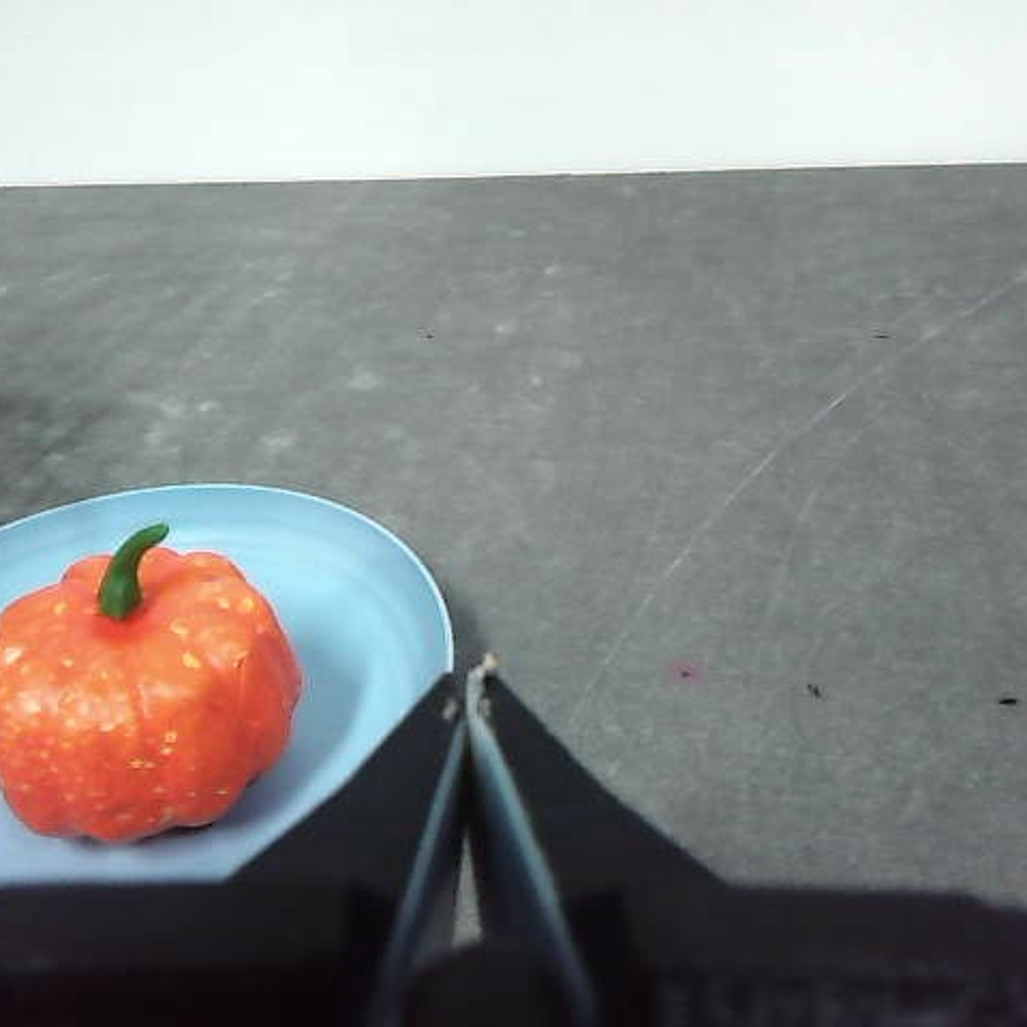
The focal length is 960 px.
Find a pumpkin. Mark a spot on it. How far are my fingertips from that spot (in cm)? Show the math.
Where the fingertips would meet: pixel (467, 696), depth ~ 13.4 cm
Pumpkin: pixel (138, 696), depth ~ 22.6 cm
Ahead = object depth - fingertip depth = 22.6 - 13.4 = 9.2 cm
Right of the fingertips ~ -7.7 cm
Down from the fingertips ~ 1.8 cm
Total distance = sqrt(ahead**2 + right**2 + down**2) = sqrt(9.2**2 + (-7.7)**2 + 1.8**2) = 12.1 cm
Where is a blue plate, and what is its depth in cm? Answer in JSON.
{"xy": [345, 557], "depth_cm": 33.0}
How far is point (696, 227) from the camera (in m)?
0.603
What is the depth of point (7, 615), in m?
0.251
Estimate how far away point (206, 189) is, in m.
0.747
